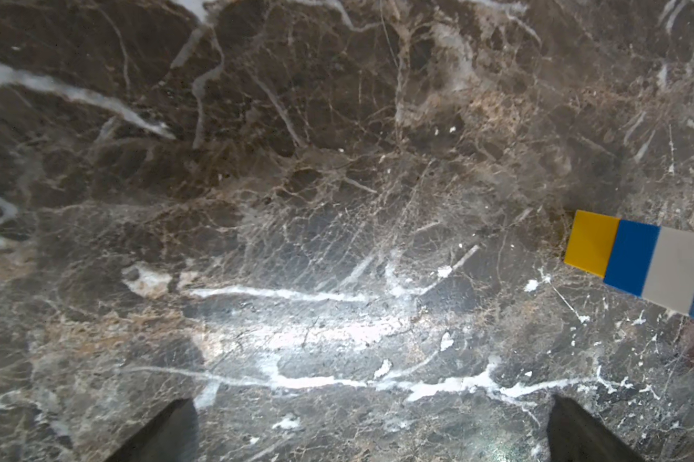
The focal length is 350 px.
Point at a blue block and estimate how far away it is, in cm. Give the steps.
Pixel: (636, 236)
Edge pixels: (621, 290), (640, 223)
Span in the image = sqrt((640 - 621)**2 + (290 - 223)**2) = 70 px
Actual span ~ 3.1 cm
Depth = focal length * actual span / span in the image = 350 * 3.1 / 70 = 15.5 cm
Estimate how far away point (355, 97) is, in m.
0.157
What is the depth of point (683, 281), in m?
0.147
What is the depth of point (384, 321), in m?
0.183
